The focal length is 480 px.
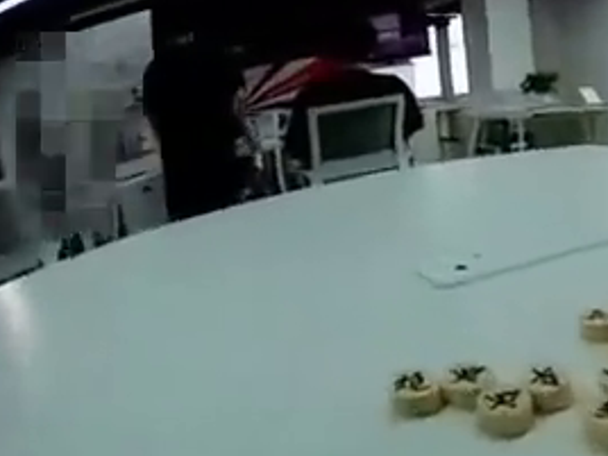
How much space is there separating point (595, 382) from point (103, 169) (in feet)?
13.457

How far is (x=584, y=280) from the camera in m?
0.313

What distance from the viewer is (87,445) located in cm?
25.2

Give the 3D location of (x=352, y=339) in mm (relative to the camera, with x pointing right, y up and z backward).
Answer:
(31, -73, -309)

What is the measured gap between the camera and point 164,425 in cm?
25.7

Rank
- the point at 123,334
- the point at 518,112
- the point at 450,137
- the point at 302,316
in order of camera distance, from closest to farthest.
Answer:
the point at 302,316 < the point at 123,334 < the point at 518,112 < the point at 450,137

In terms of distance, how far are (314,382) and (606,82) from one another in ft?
20.726

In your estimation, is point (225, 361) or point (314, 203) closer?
point (225, 361)

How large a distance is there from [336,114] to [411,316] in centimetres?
192.9

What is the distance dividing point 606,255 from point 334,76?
1.943 meters

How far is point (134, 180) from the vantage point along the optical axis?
10.453ft

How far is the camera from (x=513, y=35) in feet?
19.159

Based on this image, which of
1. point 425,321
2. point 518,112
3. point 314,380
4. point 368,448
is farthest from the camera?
point 518,112

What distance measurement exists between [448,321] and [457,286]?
0.059 metres

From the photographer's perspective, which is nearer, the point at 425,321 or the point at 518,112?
the point at 425,321

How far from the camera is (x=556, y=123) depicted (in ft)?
12.801

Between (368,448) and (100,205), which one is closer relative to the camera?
(368,448)

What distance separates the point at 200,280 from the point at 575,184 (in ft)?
1.738

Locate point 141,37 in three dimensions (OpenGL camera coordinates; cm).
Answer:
(-154.0, 167.2, -385.0)

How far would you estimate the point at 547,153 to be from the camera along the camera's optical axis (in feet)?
3.143

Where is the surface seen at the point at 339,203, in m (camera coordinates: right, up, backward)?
(0.054, 0.038, -0.746)

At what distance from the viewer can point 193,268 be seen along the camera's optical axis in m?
0.561

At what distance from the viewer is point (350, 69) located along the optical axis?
7.069ft
